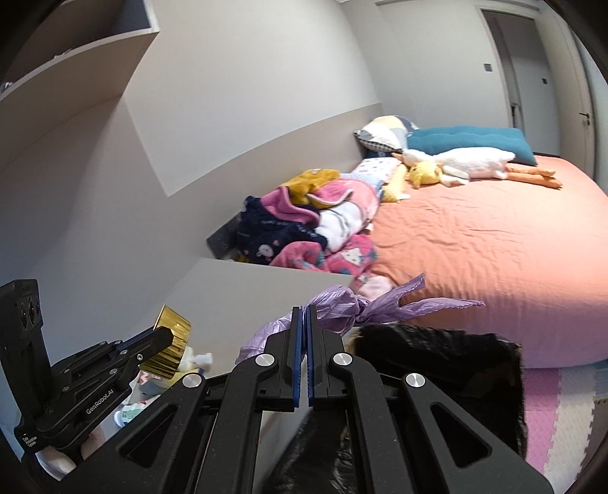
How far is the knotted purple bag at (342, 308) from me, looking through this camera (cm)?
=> 14.3 centimetres
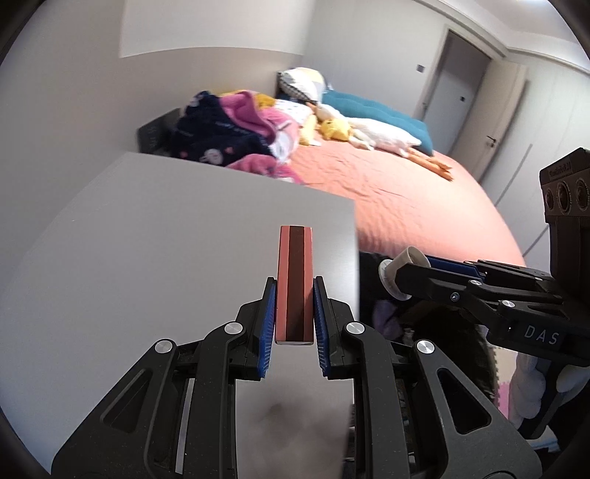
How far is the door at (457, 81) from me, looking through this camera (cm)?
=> 249.2 centimetres
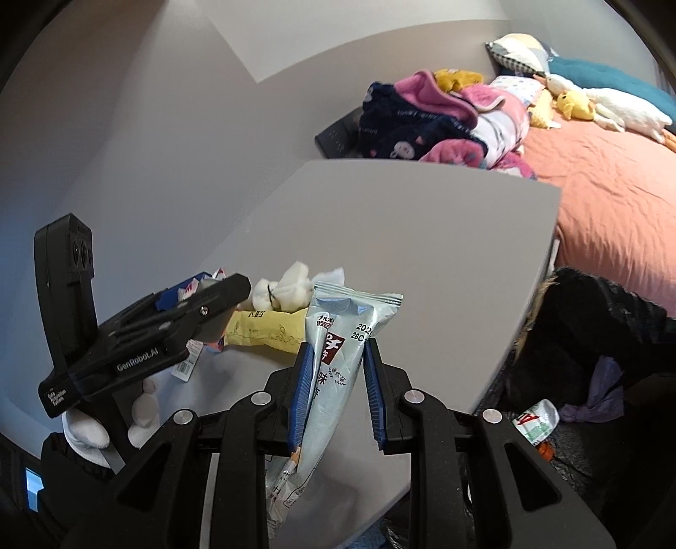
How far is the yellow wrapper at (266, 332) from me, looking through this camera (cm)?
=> 22.7 centimetres
